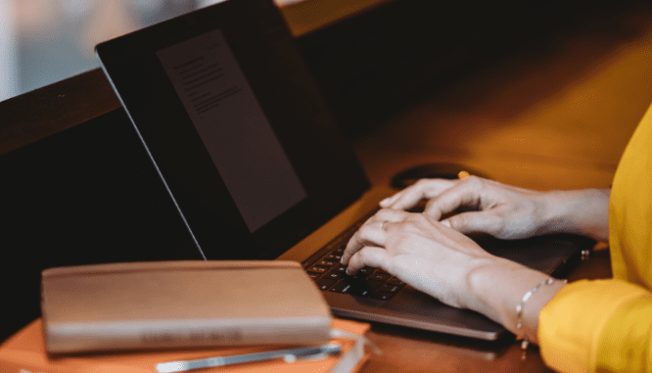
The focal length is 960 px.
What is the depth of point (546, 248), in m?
0.93
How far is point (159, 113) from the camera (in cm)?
87.4
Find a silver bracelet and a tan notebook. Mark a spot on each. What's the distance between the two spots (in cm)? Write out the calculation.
Silver bracelet: at (520, 310), depth ≈ 78.2 cm
Tan notebook: at (180, 306), depth ≈ 68.3 cm
Difference across the image ≈ 26.3 cm
Depth difference = 78.2 - 68.3 = 9.9 cm
Distance = √(difference across the image² + depth difference²) = √(26.3² + 9.9²) = 28.1 cm
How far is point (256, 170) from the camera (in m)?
0.95
